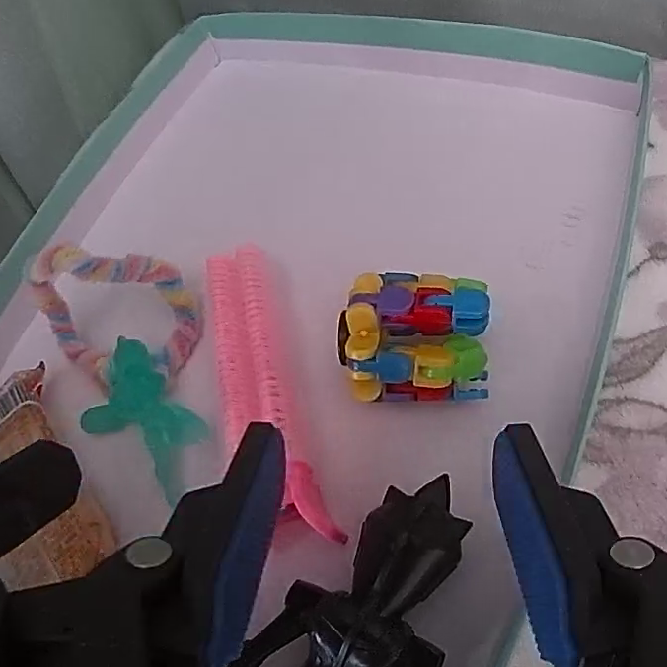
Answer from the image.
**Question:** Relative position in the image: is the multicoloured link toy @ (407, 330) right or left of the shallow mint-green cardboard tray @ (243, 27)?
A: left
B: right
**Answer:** B

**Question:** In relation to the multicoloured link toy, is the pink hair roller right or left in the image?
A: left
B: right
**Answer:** A

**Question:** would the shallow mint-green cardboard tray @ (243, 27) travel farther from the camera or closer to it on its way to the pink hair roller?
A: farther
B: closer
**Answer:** B

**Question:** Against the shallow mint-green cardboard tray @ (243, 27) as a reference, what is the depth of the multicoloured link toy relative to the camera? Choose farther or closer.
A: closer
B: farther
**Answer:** A

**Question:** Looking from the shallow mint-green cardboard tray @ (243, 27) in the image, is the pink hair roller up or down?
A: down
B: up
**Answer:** A

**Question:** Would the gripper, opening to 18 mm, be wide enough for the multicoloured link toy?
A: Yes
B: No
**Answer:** B

